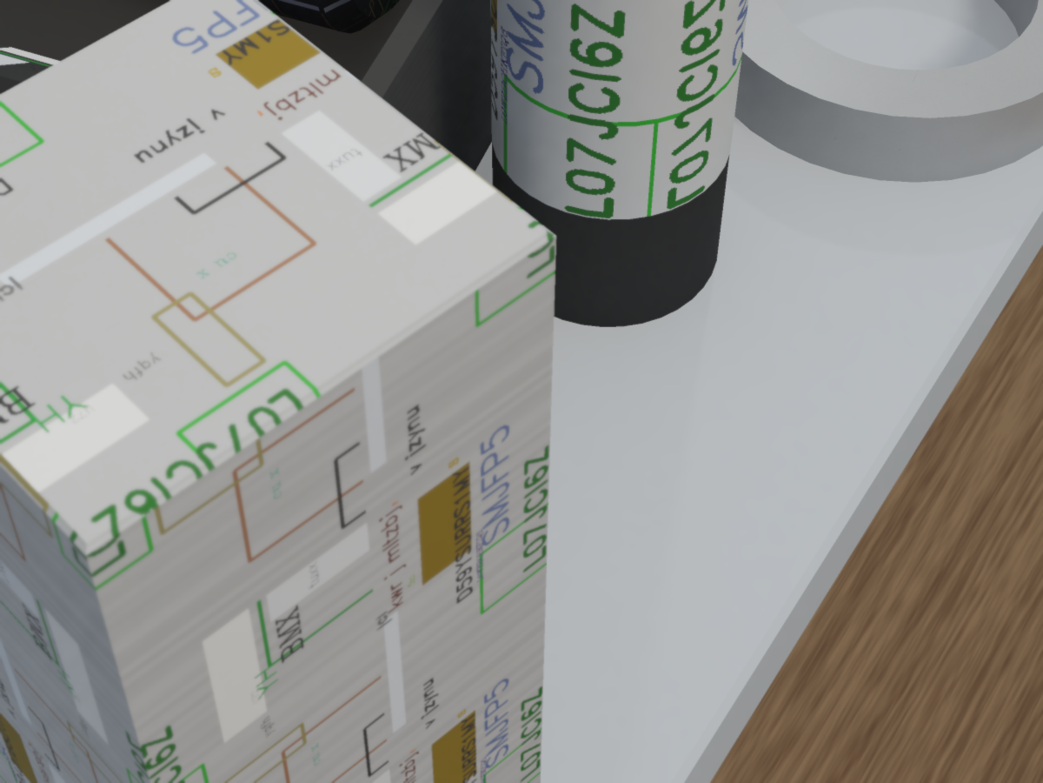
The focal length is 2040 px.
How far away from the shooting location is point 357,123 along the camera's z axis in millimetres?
269

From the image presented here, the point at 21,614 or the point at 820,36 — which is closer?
the point at 21,614

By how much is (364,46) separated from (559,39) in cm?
14.4

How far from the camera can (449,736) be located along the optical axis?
329mm

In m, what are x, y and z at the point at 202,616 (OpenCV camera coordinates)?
(-0.039, 0.028, 0.252)

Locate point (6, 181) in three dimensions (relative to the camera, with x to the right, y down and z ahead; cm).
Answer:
(-6.6, -2.7, 26.2)

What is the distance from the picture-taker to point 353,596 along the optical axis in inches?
10.90

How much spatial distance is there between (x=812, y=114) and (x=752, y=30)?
0.100 ft

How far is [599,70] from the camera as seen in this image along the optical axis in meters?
0.46

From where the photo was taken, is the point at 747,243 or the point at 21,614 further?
the point at 747,243

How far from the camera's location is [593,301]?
517mm

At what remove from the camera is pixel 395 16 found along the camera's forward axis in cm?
59.4

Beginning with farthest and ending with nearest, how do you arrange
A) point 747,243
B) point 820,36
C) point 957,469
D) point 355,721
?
point 957,469, point 820,36, point 747,243, point 355,721

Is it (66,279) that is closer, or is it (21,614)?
(66,279)

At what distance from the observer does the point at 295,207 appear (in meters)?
0.26

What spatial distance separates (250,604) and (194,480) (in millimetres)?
31

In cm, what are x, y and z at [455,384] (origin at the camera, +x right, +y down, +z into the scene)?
(-0.8, -0.1, 26.2)

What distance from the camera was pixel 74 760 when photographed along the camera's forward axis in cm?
30.2

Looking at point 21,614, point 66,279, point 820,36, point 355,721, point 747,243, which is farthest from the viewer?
point 820,36

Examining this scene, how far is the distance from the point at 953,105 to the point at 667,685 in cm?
18.4

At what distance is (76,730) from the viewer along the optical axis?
28.8 centimetres

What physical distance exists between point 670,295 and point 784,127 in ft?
0.23

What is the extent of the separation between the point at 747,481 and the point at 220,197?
0.838 feet
